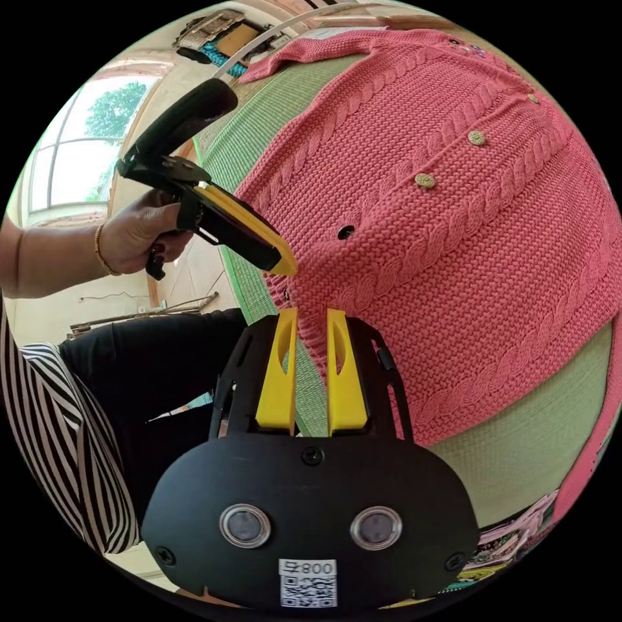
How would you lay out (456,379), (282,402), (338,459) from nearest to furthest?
1. (338,459)
2. (282,402)
3. (456,379)

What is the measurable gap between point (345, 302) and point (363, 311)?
19 mm

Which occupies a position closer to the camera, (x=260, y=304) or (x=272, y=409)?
(x=272, y=409)

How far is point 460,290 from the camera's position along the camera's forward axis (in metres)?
0.12

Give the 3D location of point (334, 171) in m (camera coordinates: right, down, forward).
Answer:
(0.022, -0.147, 0.149)

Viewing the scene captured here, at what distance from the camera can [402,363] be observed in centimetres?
14.8

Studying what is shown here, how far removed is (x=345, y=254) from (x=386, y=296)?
0.05 metres

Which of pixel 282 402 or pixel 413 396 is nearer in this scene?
pixel 282 402

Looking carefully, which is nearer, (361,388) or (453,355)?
(361,388)

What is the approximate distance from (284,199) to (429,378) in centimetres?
23.6

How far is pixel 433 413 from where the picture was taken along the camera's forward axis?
137 millimetres

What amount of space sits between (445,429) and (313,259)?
8.50 inches

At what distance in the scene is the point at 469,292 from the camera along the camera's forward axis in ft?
0.37

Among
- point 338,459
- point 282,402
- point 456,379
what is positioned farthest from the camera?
point 456,379

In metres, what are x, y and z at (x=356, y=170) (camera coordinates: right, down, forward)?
(0.043, -0.140, 0.139)

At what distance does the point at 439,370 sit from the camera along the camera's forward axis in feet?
0.44

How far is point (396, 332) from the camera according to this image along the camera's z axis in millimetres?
149

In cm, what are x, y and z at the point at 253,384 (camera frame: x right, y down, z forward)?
(-2.4, 2.8, 7.1)

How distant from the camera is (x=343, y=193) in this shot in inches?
5.92

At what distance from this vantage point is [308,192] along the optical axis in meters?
0.16

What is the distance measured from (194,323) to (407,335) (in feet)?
1.16

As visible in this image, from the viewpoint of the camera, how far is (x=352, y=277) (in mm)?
155
